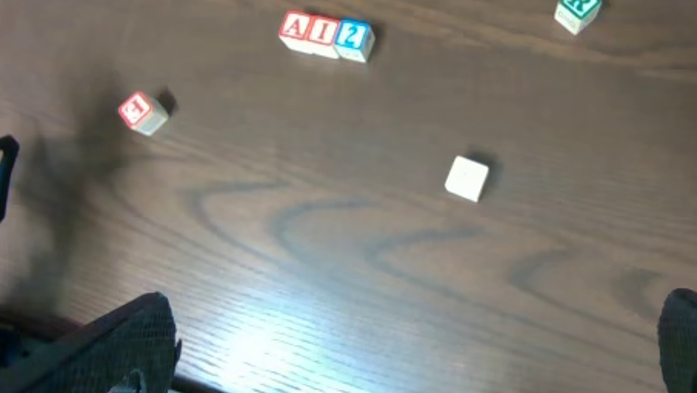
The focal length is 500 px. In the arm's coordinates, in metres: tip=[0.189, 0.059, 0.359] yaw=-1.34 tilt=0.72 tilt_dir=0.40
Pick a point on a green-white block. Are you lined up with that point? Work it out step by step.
Green-white block: pixel (579, 5)
Spot straight below the gripper: (472, 297)
Gap right in the picture ~ 0.110 m
Gap up in the picture ~ 0.265 m
Picture right, in the arm's axes = (cos(yaw), sin(yaw)) = (cos(-1.34), sin(-1.34)) = (0.229, -0.973)
Picture up, in the arm's axes = (-sin(yaw), cos(yaw)) = (0.973, 0.229)
Move = gap right * picture right + gap up * picture up = 0.110 * (0.229, -0.973) + 0.265 * (0.973, 0.229) = (0.283, -0.046) m
Target = tip + move = (0.189, 0.059) + (0.283, -0.046) = (0.472, 0.013) m
Length of the move = sqrt(0.283**2 + (-0.046)**2) = 0.287 m
Lined up (within 0.02 m)? 0.287 >= 0.02, so no
